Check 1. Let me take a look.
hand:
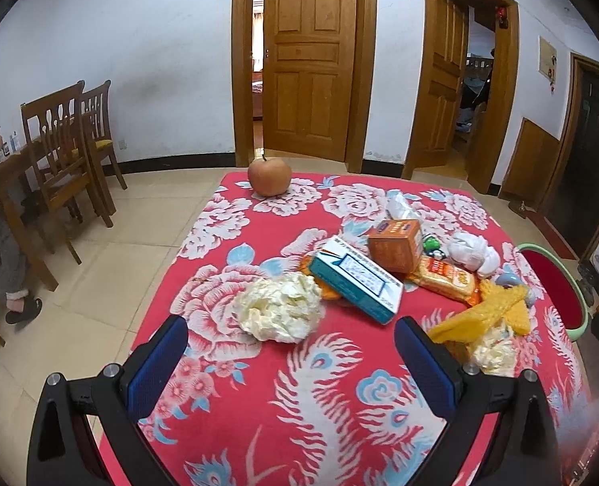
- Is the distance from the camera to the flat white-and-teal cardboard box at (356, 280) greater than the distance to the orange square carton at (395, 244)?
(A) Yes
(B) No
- B
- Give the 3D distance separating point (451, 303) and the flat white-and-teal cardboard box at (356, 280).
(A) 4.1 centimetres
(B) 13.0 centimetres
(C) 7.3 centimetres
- B
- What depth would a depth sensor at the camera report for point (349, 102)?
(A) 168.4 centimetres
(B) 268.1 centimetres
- A
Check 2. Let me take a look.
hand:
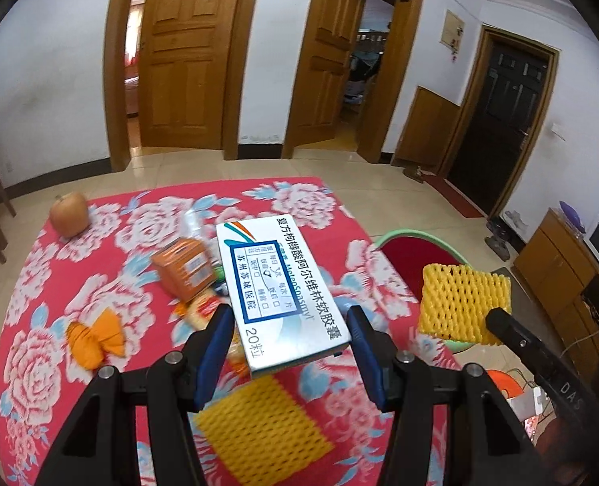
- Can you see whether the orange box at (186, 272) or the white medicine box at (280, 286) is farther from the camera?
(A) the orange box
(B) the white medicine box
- A
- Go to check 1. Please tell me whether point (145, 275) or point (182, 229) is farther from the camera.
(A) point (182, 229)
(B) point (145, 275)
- A
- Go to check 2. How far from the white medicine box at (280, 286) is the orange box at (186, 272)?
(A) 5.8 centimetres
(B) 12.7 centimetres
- B
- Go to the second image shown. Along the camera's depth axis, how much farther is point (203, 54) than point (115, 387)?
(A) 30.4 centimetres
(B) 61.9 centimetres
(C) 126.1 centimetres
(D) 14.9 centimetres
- C
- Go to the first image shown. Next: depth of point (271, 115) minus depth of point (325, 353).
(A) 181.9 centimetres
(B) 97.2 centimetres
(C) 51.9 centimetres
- A
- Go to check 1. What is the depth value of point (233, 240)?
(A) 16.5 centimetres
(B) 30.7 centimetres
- B
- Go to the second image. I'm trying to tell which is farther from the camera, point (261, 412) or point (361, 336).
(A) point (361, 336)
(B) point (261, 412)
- B
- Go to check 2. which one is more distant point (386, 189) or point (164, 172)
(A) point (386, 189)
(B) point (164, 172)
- A
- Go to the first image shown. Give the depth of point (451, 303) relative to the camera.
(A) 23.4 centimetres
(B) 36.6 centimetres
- A
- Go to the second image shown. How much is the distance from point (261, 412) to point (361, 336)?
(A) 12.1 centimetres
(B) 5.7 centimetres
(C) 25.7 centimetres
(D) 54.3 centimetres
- A
